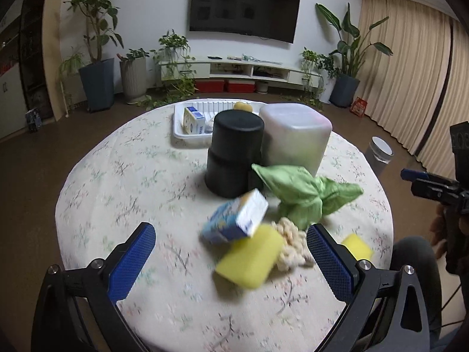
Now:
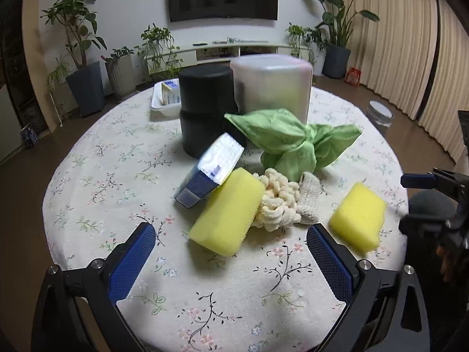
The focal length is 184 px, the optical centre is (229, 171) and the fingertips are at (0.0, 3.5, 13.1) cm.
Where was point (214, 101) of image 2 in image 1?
[244, 151]
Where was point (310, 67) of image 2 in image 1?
[330, 126]
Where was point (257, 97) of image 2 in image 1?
[282, 151]
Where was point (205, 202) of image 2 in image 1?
[230, 244]
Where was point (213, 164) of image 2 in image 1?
[247, 219]
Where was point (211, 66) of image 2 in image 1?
[244, 113]
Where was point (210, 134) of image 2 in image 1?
[235, 177]
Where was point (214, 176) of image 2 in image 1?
[247, 230]
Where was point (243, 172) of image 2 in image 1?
[270, 228]
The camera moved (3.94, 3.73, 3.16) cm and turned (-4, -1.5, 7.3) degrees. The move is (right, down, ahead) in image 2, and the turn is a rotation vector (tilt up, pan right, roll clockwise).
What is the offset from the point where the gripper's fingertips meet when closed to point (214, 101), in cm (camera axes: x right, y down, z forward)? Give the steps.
Same point in image 1: (244, 151)
Lens distortion: too large to triangulate
Depth by eye: about 20.3 cm
Right of the camera: about -1.8 cm
Down from the camera: about -8.3 cm
From the fingertips = (right, down, depth) - fingertips = (-1.8, -8.3, 20.3) - (0.0, 3.5, 13.1) = (-1.8, -11.8, 7.2) cm
Would the fingertips close on that exact spot? no
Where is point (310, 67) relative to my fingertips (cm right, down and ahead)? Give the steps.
Same point in image 1: (330, 126)
Lens distortion: too large to triangulate
Depth by eye: about 20.4 cm
Right of the camera: about 10.9 cm
Down from the camera: about -14.2 cm
From the fingertips = (right, down, depth) - fingertips = (10.9, -14.2, 20.4) - (0.0, 3.5, 13.1) = (10.9, -17.7, 7.3) cm
Would the fingertips close on that exact spot? no
